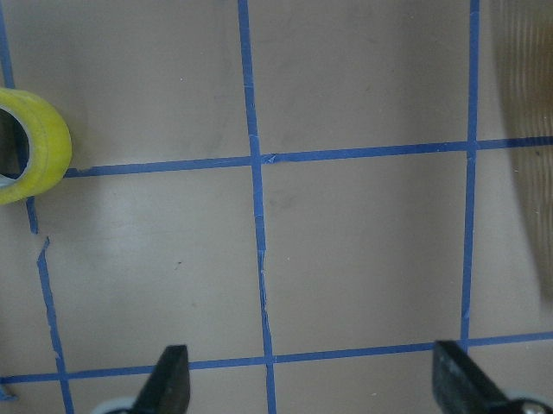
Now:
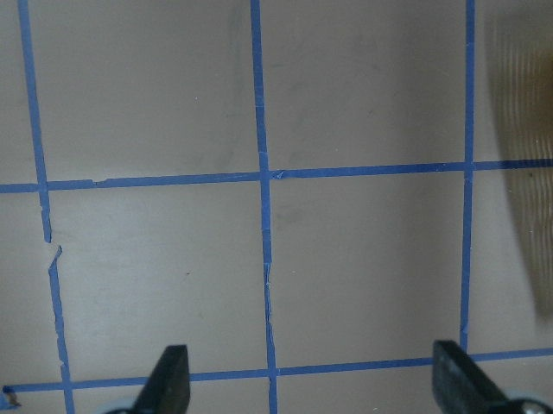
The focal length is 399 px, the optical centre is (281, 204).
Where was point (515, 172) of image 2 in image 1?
[521, 151]
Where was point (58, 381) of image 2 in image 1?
[53, 372]
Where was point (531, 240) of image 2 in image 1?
[537, 221]
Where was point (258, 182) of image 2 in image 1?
[250, 167]
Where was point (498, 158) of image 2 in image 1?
[504, 136]
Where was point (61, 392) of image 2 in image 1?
[57, 382]
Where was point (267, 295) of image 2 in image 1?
[262, 283]
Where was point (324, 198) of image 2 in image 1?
[319, 182]
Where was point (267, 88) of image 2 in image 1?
[256, 66]
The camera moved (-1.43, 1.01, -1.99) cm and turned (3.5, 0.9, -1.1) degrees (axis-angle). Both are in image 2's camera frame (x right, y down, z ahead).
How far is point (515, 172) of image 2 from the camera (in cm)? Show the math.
Same point in image 1: (521, 151)
Lens distortion: small
Without the rotation = (521, 151) rotated by (-3.5, -0.9, 1.1) degrees = (512, 180)
Parallax in y = 180 - 172 = 8 px, too small to triangulate
Depth ≈ 46.8 cm
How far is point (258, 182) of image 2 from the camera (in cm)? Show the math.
Same point in image 1: (250, 167)
Lens distortion: small
Without the rotation = (250, 167) rotated by (-3.5, -0.9, 1.1) degrees = (244, 191)
Parallax in x = 244 - 258 = -14 px
Pixels from centre = 244 - 281 = -37 px
Depth = (focal length · move right - pixels from centre · move ahead) / parallax = (399 · (-1.43) - (-37) · (-1.99)) / (-14) = (-570.57 - 73.63) / (-14) = -644.2 / (-14) = 46.0 cm
